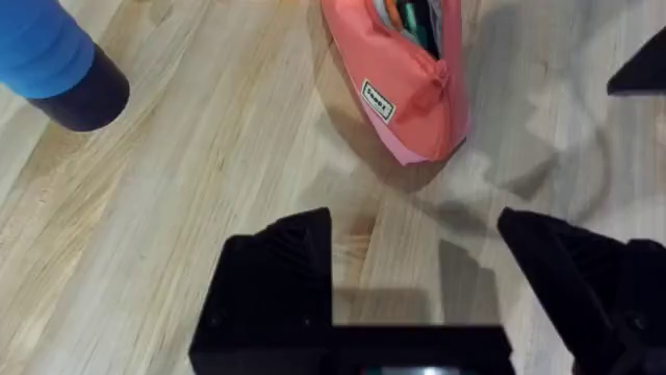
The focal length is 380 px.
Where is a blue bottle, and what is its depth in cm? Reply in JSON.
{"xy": [52, 57], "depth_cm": 27.8}
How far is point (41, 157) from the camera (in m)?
0.35
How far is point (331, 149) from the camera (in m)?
0.34
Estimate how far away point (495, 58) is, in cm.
37.4
